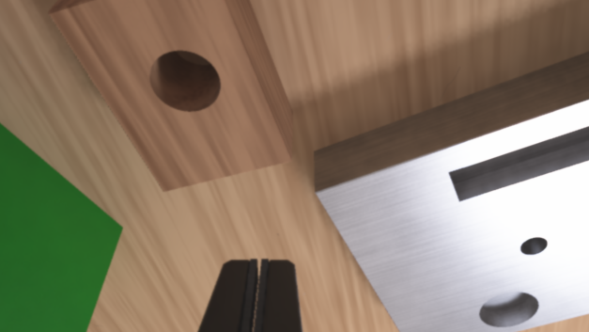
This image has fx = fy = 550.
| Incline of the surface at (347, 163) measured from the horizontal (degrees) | 90 |
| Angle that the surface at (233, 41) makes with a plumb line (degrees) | 89 |
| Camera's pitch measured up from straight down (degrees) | 39 |
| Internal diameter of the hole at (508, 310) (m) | 0.03 |
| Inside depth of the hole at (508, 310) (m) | 0.01 |
